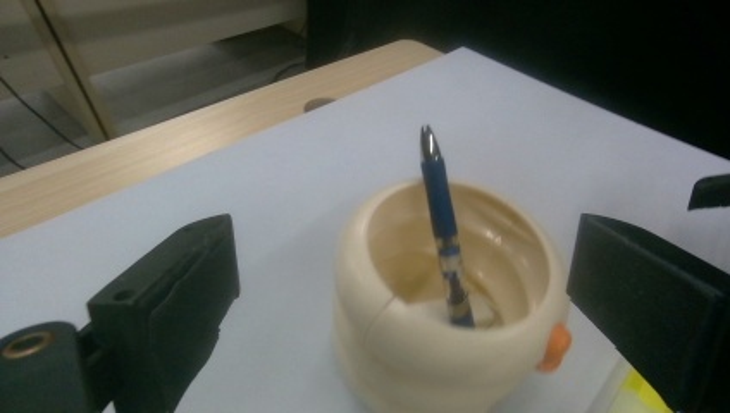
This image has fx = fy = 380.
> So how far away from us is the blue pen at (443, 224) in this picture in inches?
Roughly 7.0 in
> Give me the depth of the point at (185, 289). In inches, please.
Roughly 2.7 in
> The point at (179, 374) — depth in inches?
Roughly 2.7 in
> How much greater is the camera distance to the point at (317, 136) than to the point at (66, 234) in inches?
Roughly 4.1 in
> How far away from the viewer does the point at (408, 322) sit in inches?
Roughly 5.3 in
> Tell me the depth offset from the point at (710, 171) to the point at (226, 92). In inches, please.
Roughly 49.2 in
